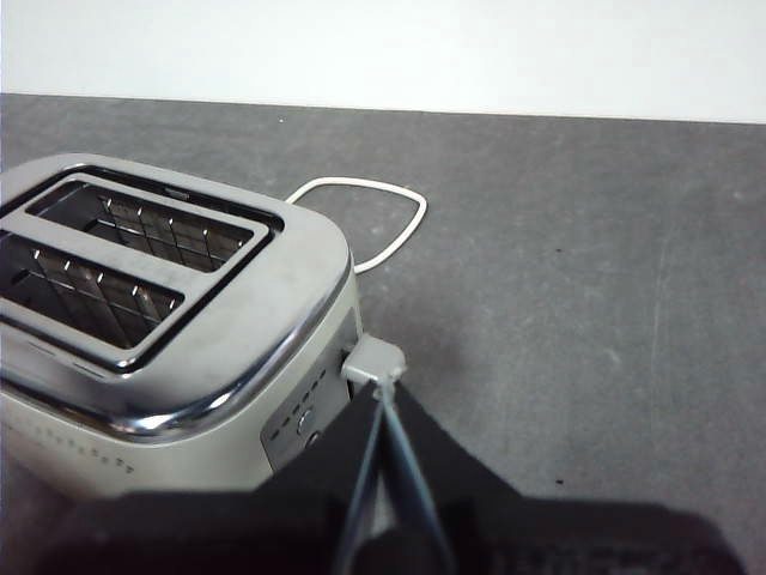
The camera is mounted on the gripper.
Prompt: Tell me the sideways distance I'd have to cover to line up with the toaster. Answer in cm.
Response: Relative to the jaws, the side-to-side position of the toaster is 9.3 centimetres left.

Prompt: What's the distance from my viewpoint to the toaster (cm)?
Response: Relative to the camera, the toaster sits at a depth of 23.9 centimetres.

